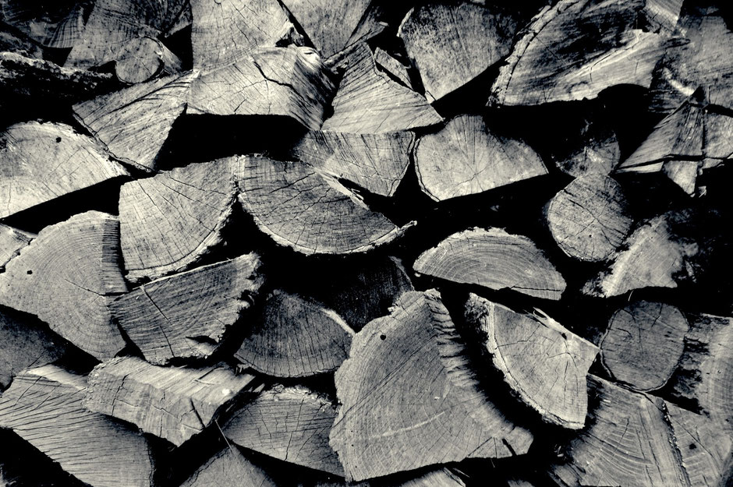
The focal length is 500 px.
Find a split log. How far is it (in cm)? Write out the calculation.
Pixel: (415, 397)
Edge pixels: (363, 328), (462, 459)
Size in the image = √((462 - 363)² + (459 - 328)²) = 164 px
Physical size ≈ 15.0 cm
Depth = focal length × physical size / size in the image = 500 × 15.0 / 164 = 45.7 cm
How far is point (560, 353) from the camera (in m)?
0.47
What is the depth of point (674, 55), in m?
0.50
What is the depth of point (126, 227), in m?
0.47
